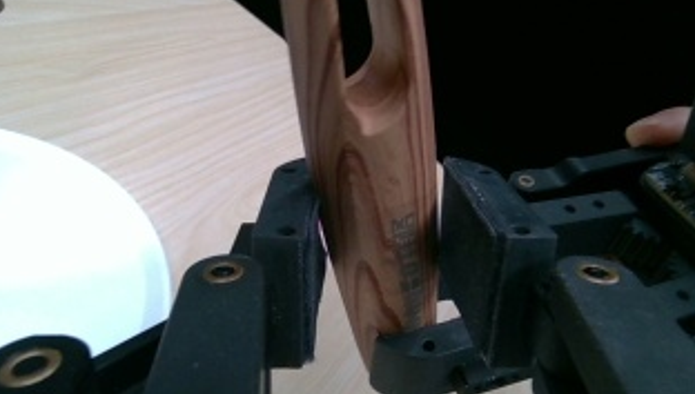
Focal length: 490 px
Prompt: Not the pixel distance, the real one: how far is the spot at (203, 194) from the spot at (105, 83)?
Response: Approximately 0.119 m.

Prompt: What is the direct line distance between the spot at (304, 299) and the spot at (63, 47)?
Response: Approximately 0.369 m.

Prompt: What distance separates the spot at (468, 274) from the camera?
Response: Approximately 0.088 m.

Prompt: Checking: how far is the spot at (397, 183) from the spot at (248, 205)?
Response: Approximately 0.255 m.

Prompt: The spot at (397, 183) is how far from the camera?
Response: Approximately 0.090 m.

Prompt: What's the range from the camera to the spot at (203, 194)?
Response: Approximately 0.321 m.

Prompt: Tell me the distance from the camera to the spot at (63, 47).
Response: Approximately 0.360 m.

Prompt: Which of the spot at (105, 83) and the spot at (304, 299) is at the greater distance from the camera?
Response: The spot at (105, 83).

